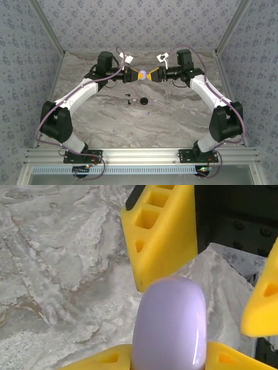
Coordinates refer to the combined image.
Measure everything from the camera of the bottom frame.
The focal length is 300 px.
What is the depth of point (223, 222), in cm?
18.1
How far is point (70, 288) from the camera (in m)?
0.400
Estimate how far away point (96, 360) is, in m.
0.077
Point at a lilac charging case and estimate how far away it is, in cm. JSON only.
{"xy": [170, 327], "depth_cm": 7.5}
